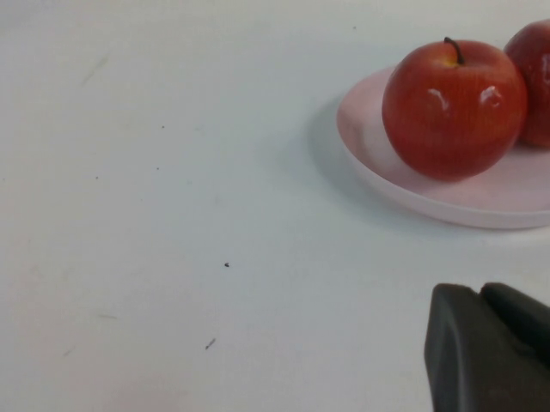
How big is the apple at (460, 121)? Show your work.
Real size ≈ 8.1 cm
Endpoints: (433, 43), (478, 173)
Size in pixels = √((478 - 433)² + (173 - 43)²) = 138 px
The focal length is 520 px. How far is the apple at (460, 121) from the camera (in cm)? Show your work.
Distance = focal length × real size / size in pixels = 520 × 8.1 / 138 = 30.5 cm
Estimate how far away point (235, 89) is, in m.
0.430
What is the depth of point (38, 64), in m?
0.475
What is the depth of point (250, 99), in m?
0.418
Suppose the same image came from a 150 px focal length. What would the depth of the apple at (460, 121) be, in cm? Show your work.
Distance = focal length × real size / size in pixels = 150 × 8.1 / 138 = 8.8 cm
